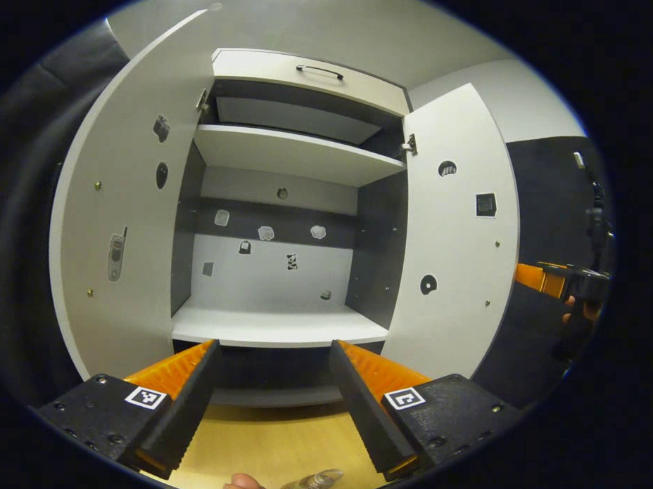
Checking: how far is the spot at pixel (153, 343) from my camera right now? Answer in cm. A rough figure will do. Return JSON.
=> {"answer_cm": 20}
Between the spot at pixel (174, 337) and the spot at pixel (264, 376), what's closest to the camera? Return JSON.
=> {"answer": "spot at pixel (174, 337)"}
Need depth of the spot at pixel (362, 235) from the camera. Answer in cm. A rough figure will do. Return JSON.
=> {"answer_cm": 66}
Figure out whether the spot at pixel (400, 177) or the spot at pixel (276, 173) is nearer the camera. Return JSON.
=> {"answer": "spot at pixel (400, 177)"}
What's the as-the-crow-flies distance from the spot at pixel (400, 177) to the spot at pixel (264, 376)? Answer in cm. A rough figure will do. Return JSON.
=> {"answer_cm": 64}
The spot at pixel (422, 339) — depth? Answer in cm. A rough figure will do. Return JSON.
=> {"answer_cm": 34}
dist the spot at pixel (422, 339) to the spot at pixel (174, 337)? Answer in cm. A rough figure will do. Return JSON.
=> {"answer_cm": 43}
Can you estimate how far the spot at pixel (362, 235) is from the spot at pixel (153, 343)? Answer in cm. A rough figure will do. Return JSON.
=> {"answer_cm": 59}
